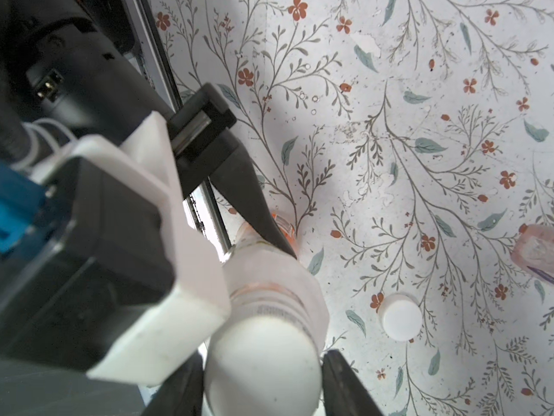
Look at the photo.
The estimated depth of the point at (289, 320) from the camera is 3 inches.
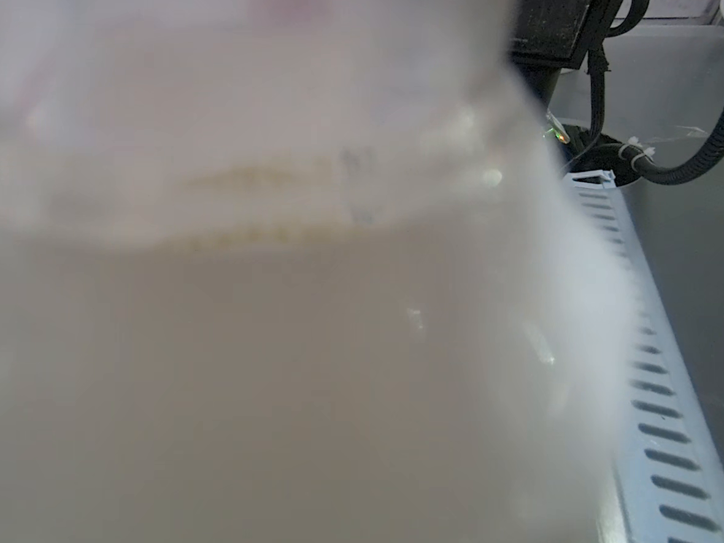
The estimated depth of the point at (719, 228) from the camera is 12 inches.
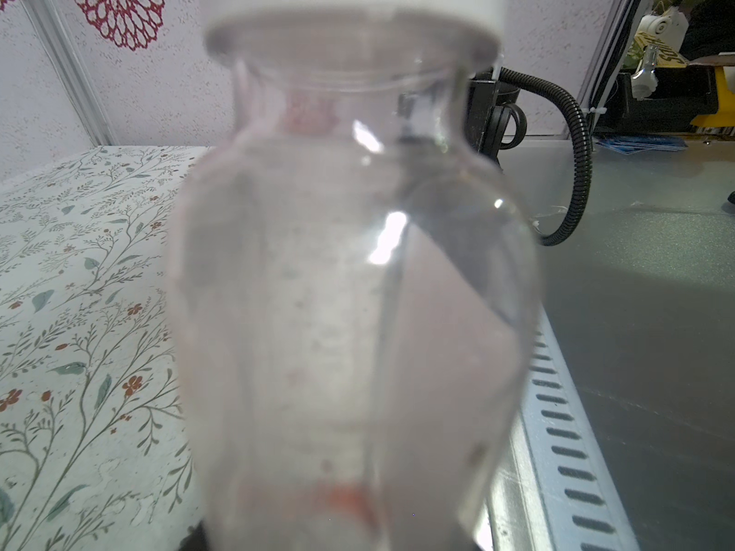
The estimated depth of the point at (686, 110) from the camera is 24 inches.
